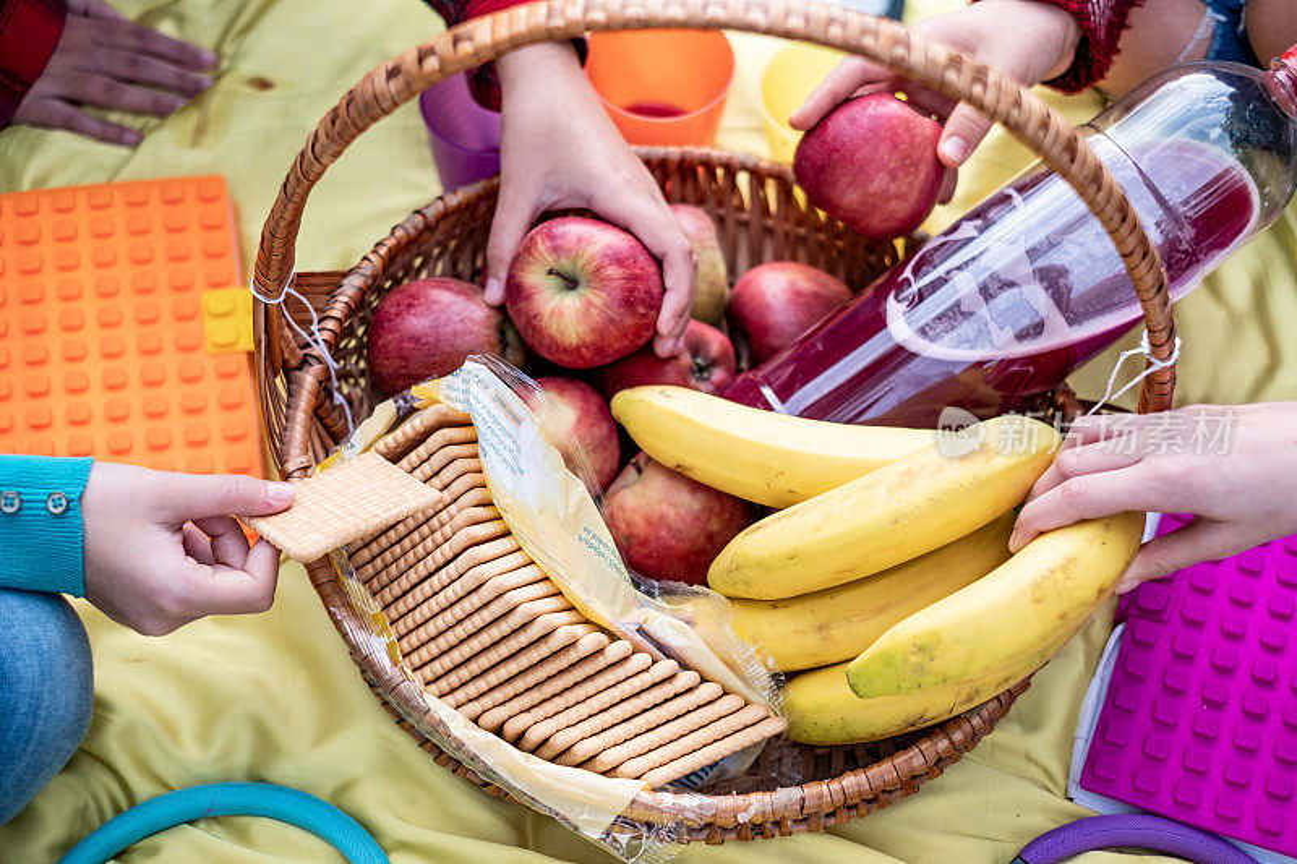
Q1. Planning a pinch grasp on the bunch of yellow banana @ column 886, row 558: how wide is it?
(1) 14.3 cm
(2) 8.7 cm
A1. 1

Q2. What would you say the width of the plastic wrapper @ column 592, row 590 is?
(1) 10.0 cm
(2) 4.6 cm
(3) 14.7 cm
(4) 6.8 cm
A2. 3

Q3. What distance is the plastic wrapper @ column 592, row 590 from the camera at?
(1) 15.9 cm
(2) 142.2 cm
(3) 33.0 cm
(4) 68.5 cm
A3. 4

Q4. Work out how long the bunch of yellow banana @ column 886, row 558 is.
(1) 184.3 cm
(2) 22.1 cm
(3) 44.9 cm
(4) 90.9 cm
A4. 2

